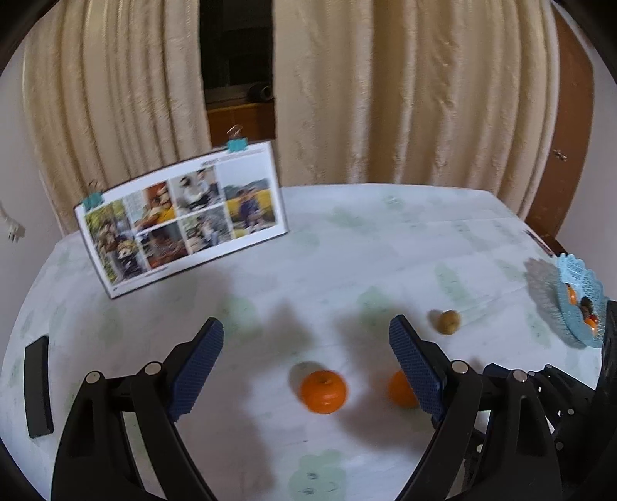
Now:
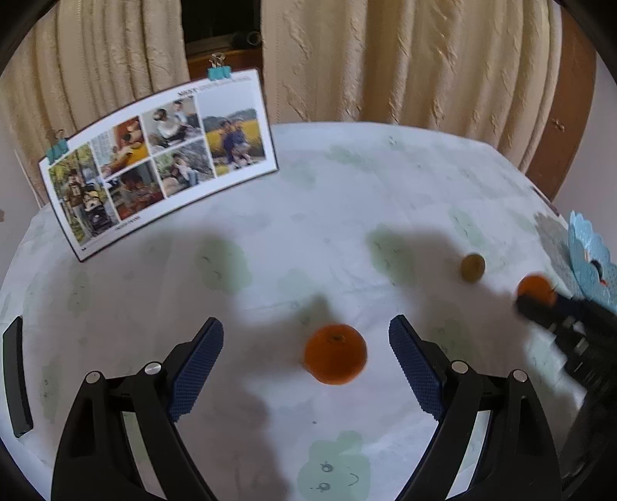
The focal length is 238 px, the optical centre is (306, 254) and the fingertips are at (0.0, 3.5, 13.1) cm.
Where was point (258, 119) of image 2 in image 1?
[270, 188]
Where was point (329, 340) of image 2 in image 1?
[319, 380]
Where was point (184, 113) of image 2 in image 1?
[207, 181]
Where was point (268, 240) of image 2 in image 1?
[275, 298]
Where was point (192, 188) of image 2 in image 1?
[213, 247]
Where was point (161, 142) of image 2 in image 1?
[186, 206]
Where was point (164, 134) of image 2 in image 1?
[190, 199]
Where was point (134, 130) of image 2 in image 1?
[163, 193]
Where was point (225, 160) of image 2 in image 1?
[243, 224]
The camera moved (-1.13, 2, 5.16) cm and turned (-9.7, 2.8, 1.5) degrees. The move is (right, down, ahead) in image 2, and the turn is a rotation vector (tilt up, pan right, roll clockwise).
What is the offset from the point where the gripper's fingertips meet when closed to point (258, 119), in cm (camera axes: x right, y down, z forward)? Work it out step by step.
Match in image 1: (270, 188)
Lens distortion: too large to triangulate
Estimated depth ≈ 25.5 cm
Right of the camera ≈ -5.9 cm
Down from the camera ≈ -16.6 cm
From the fingertips = (right, down, depth) − fingertips = (-5.9, -16.6, 25.5) − (0.0, 3.5, 13.1) = (-5.9, -20.1, 12.4) cm
Between the fingers? no
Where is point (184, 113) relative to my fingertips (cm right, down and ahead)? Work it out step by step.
Match in image 1: (207, 181)
Lens distortion: too large to triangulate
Estimated depth ≈ 20.5 cm
Right of the camera ≈ -13.5 cm
Down from the camera ≈ -15.8 cm
From the fingertips = (right, down, depth) − fingertips = (-13.5, -15.8, 20.5) − (0.0, 3.5, 13.1) = (-13.5, -19.3, 7.4) cm
Between the fingers? no
